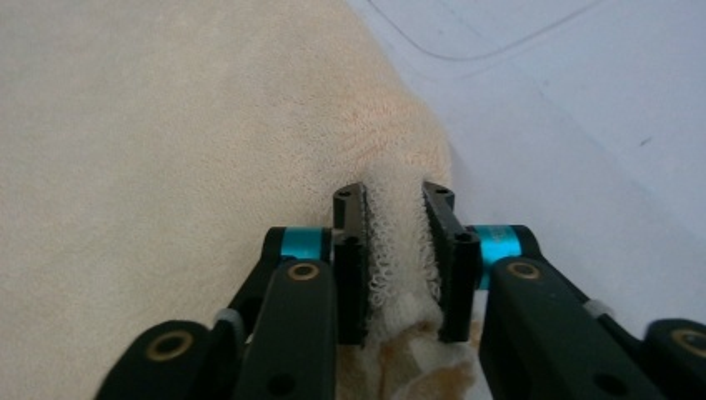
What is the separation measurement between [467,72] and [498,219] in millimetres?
62

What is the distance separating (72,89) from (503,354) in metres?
0.224

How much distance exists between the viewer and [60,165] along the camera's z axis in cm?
16.0

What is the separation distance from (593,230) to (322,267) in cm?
8.6

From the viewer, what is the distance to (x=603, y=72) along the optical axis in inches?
5.13

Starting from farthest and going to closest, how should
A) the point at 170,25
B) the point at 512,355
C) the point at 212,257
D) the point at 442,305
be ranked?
1. the point at 170,25
2. the point at 212,257
3. the point at 442,305
4. the point at 512,355

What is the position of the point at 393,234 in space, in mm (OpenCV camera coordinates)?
(10, 9, 90)

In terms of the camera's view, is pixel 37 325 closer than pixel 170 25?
Yes

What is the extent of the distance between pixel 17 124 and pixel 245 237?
158mm

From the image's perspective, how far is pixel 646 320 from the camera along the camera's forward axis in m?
0.095

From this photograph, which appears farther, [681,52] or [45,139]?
[45,139]

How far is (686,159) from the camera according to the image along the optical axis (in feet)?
0.367

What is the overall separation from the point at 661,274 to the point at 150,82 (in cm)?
21.2

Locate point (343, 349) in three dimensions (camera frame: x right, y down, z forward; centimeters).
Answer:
(-0.2, 3.4, 8.1)

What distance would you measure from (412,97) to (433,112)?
1.1 cm

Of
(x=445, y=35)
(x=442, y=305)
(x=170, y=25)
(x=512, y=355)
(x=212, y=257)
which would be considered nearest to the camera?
(x=512, y=355)

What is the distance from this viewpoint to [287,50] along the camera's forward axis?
6.36 inches

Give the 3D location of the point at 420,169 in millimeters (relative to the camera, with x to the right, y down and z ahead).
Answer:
(19, -9, 102)

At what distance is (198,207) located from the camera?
122 mm

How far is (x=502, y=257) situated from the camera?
0.249 feet

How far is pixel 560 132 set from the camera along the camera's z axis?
0.402 feet

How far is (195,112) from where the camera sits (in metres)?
0.155

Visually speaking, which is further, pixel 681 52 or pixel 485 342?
pixel 681 52
